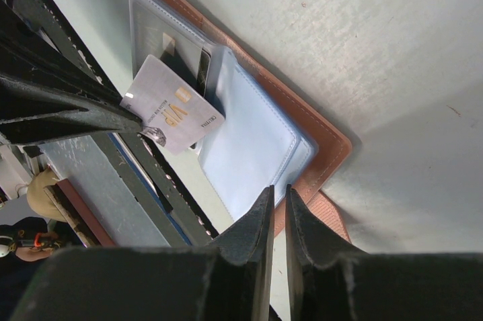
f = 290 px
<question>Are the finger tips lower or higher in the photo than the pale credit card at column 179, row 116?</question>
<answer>lower</answer>
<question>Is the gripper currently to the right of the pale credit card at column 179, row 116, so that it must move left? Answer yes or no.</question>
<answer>yes</answer>
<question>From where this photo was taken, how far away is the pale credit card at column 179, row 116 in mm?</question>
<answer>184 mm</answer>
